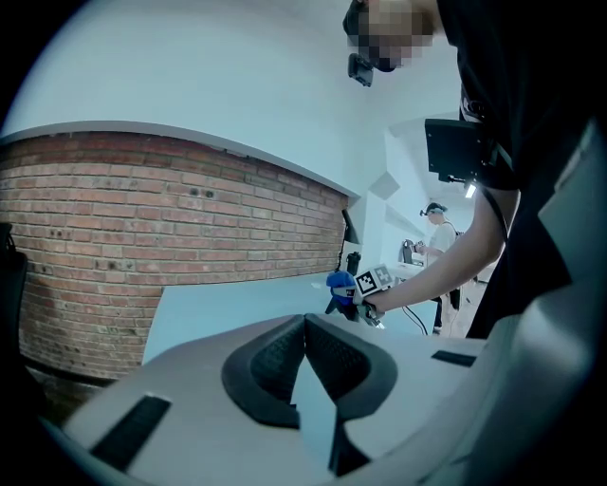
Operator: Pick the farther one: the surface at (400, 275) or the surface at (401, 252).
Robot: surface at (401, 252)
Operator: The surface at (243, 237) — depth? (Unit: m) Round it. Number only.
Robot: 0.72
Operator: What's the depth of the surface at (350, 266) in this frame? (Unit: m) Round it. Number only.
Robot: 0.94
Operator: Could you check which is nearer to the camera, the surface at (400, 182) or the surface at (296, 265)?
Robot: surface at (296, 265)
